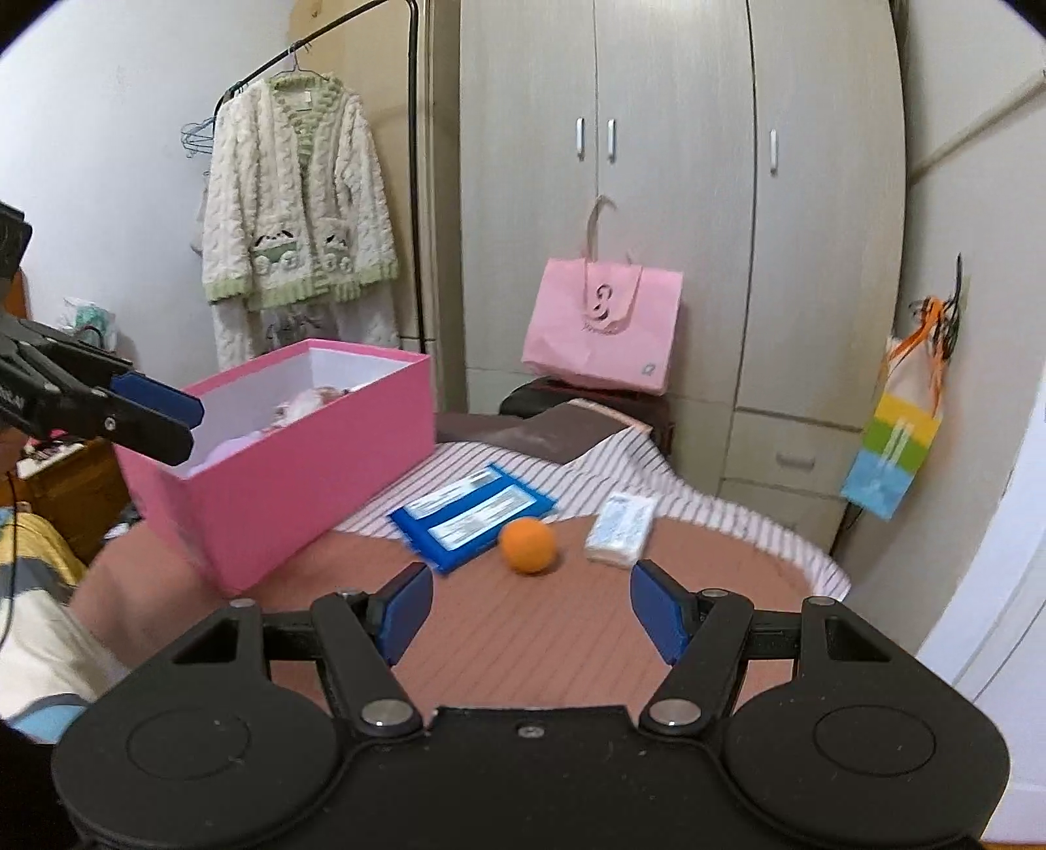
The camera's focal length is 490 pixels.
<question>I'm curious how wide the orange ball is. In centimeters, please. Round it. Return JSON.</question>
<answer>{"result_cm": 4}</answer>
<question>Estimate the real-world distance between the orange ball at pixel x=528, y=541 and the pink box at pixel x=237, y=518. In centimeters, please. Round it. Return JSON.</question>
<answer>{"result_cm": 22}</answer>
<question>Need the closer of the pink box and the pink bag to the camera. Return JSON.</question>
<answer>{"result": "pink box"}</answer>
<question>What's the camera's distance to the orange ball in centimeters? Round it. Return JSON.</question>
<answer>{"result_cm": 35}</answer>
